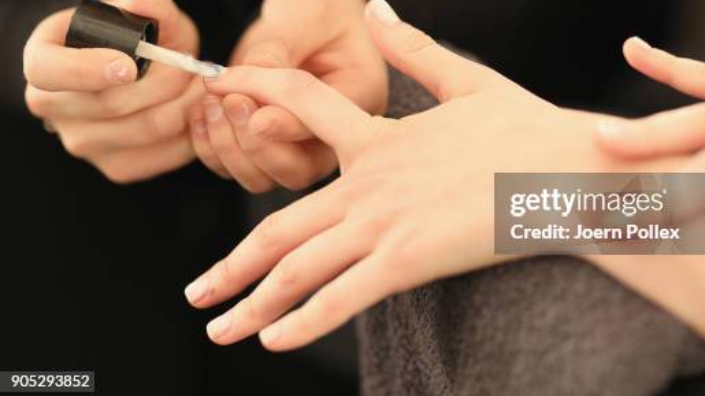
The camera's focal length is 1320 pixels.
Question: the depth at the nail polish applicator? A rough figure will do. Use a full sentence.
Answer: The depth of the nail polish applicator is 22 in.

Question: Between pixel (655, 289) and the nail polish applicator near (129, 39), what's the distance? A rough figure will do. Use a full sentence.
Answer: A straight line from pixel (655, 289) to the nail polish applicator near (129, 39) would be 9 in long.

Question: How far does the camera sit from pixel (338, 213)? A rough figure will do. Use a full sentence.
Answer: Looking through the camera, pixel (338, 213) is about 21 in away.

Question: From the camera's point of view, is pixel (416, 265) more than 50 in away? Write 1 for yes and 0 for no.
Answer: 0

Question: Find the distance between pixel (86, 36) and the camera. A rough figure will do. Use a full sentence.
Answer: Along the camera's viewing axis, pixel (86, 36) is 22 in out.

